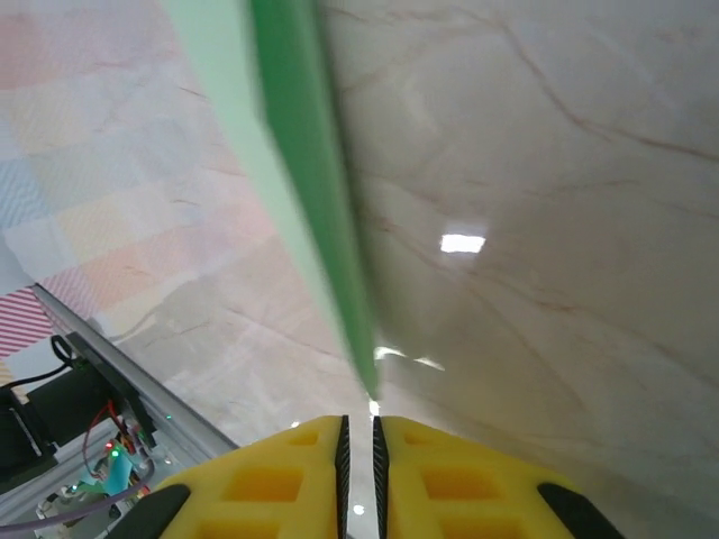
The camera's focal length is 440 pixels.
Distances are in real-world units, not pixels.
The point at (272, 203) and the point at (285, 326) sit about 1.6 inches from each other.
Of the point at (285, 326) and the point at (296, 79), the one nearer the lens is the point at (296, 79).
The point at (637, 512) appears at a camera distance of 2.8 inches.
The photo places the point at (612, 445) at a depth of 2.7 inches.
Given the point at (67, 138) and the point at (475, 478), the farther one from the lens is the point at (67, 138).
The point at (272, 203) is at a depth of 4.0 inches.
